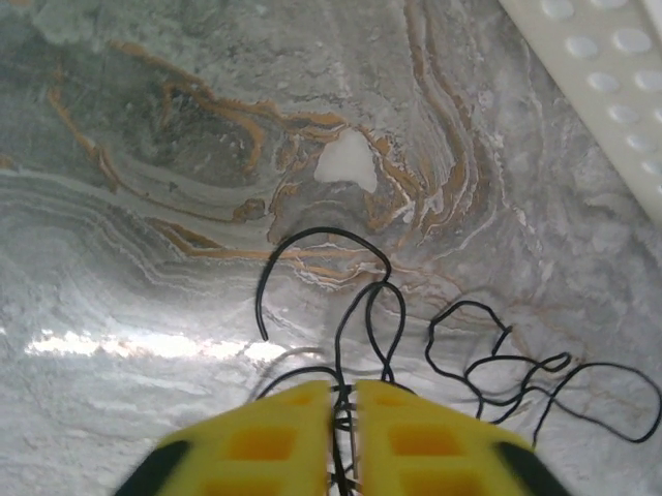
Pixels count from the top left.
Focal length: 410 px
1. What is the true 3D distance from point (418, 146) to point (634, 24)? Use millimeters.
About 61 millimeters.
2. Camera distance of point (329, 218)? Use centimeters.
About 13 centimeters.
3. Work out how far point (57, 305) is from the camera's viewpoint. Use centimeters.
About 11 centimeters.
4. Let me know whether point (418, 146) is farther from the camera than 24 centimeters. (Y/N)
N.
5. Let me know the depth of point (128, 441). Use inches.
About 5 inches.
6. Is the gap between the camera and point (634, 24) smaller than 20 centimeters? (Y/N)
Y.
